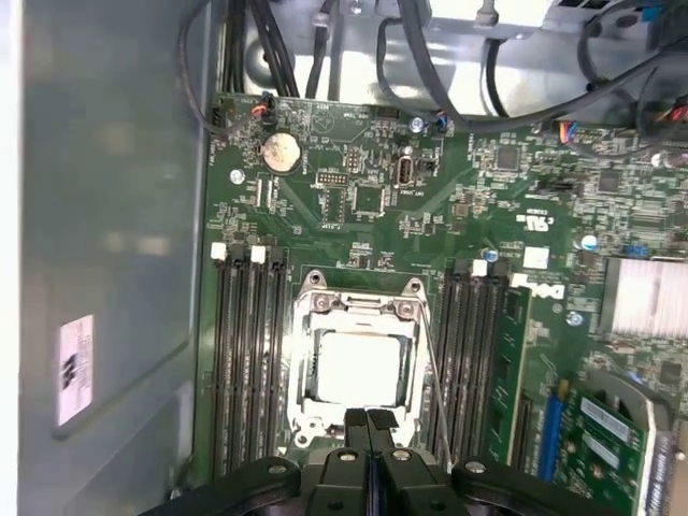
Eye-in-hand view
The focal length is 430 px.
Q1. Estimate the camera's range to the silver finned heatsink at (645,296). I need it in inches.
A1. 9.0 inches.

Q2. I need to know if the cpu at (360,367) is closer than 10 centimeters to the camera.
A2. No.

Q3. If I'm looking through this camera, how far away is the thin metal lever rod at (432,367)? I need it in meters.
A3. 0.244 meters.

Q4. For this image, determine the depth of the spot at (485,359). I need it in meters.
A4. 0.243 meters.

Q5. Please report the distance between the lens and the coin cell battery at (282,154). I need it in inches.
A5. 9.0 inches.

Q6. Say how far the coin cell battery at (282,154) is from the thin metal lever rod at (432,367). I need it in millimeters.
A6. 145 millimeters.

